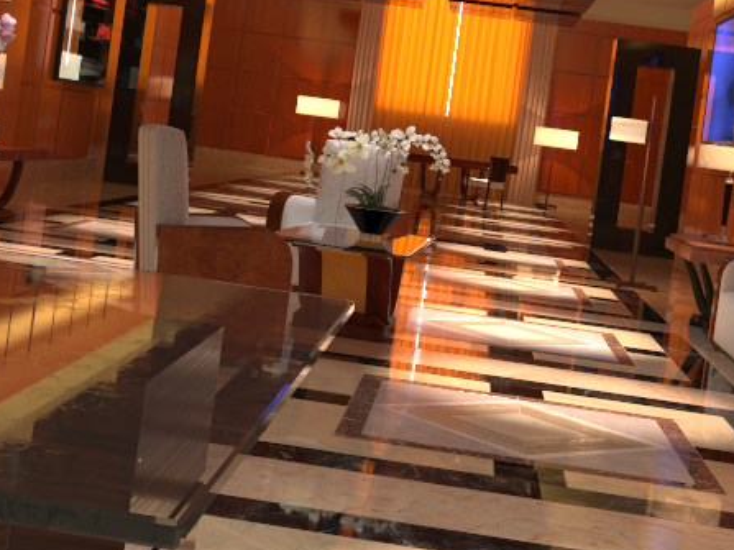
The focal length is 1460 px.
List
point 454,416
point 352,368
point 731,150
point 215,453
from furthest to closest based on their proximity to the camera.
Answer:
1. point 731,150
2. point 352,368
3. point 454,416
4. point 215,453

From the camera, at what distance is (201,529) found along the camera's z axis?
12.4ft

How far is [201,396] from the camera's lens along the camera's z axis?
1654mm

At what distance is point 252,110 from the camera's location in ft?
95.2

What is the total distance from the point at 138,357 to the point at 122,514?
695mm

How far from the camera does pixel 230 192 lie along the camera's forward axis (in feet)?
61.6

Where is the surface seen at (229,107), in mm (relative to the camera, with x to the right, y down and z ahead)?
(-2772, -3362, 29034)

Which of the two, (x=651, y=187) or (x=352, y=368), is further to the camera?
(x=651, y=187)

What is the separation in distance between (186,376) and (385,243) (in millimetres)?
5719

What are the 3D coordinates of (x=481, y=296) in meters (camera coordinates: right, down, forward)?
(0.81, 0.14, 10.27)

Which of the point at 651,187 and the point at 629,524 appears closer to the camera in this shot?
the point at 629,524

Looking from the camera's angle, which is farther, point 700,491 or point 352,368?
point 352,368

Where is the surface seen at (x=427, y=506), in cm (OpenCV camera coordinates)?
(18, 67, 432)

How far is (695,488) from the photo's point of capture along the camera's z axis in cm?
504

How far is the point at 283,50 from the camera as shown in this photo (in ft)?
94.7

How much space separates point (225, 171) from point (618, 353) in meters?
17.3

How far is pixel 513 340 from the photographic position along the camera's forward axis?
817 centimetres

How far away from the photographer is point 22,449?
1.31 metres

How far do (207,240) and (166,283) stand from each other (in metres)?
3.26

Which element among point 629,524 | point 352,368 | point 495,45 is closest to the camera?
point 629,524

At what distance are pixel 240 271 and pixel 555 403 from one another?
4.92 ft

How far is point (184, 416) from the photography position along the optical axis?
5.05ft

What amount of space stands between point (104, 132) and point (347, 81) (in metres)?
11.4
